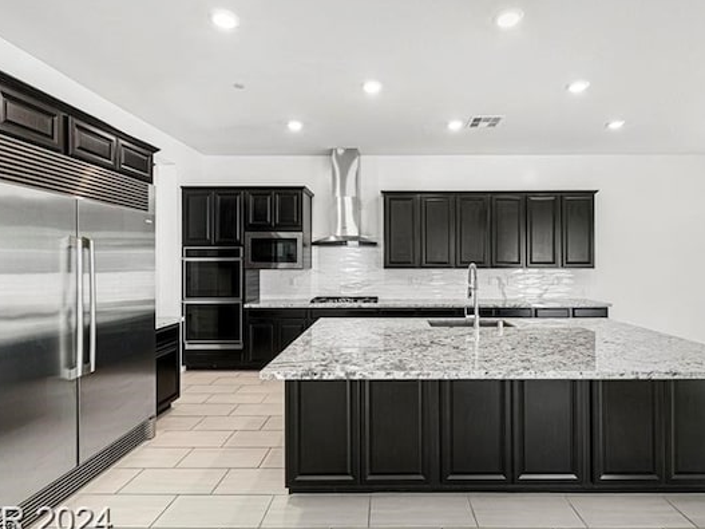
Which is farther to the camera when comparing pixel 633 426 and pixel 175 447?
pixel 175 447

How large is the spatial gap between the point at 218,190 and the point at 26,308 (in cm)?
378

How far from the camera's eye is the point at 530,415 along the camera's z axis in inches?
112

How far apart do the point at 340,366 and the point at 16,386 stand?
1544 millimetres

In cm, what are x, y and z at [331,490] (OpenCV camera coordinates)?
(-12, 127, 290)

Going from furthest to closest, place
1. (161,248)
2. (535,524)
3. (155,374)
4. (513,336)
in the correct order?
(161,248), (155,374), (513,336), (535,524)

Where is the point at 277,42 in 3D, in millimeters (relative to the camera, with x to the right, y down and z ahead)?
(-470, -1406, 3262)

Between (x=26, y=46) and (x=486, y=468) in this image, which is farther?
(x=26, y=46)

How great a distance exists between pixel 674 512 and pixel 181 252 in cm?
539

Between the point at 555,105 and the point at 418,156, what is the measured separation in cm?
239

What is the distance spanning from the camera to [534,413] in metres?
2.85

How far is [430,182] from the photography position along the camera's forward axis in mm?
6654

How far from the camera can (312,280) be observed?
6761 millimetres

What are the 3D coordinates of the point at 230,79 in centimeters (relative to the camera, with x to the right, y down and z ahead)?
(-93, -141, 397)

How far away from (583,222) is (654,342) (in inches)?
136

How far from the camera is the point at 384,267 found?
6.37 metres

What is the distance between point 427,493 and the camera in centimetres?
289

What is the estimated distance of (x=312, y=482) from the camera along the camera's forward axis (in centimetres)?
289

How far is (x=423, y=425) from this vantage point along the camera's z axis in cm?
287

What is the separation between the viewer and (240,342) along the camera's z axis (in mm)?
6160

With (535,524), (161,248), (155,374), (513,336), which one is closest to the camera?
(535,524)

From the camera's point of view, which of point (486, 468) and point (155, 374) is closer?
point (486, 468)

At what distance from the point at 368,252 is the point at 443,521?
14.3ft
